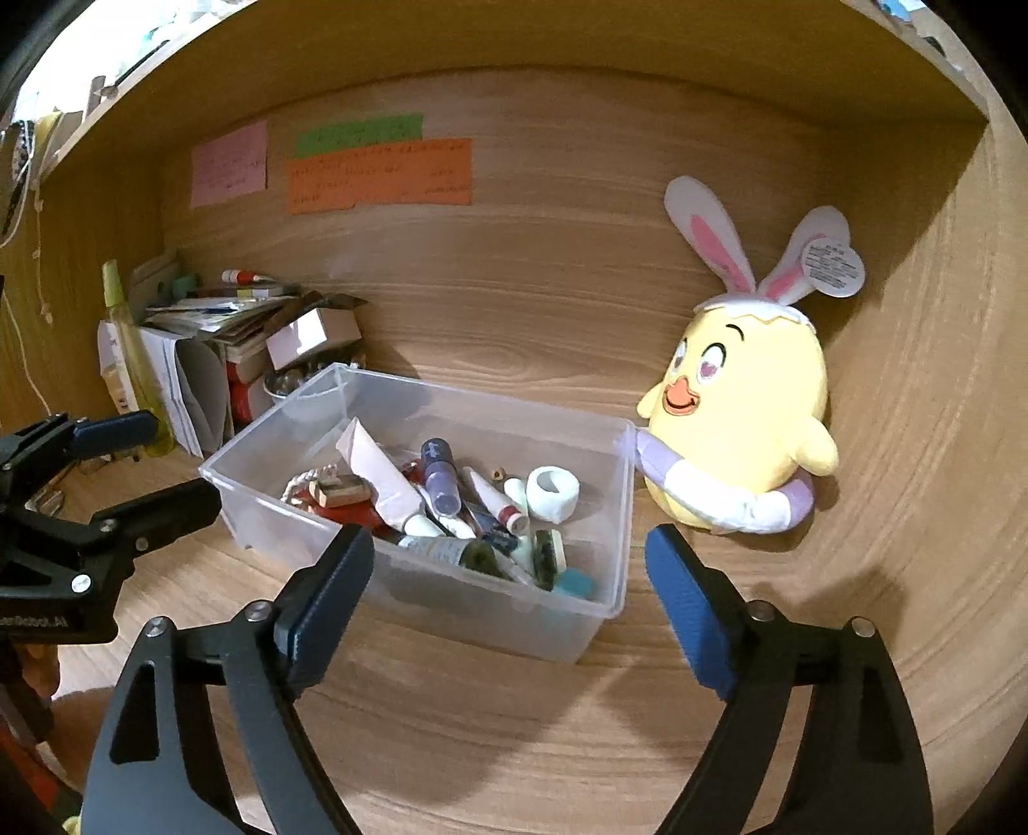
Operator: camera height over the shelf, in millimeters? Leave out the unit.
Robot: 221
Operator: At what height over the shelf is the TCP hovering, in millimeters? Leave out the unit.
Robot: 120
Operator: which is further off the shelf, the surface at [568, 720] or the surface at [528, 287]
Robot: surface at [528, 287]
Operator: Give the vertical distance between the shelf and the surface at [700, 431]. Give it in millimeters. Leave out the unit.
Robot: 95
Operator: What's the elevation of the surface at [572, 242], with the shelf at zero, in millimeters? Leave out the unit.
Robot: 182
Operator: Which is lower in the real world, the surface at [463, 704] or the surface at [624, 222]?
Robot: surface at [463, 704]
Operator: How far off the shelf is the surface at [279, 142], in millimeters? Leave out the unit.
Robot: 303
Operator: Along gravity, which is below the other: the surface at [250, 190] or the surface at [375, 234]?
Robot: surface at [375, 234]
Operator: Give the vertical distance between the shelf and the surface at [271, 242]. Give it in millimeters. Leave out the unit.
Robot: 185
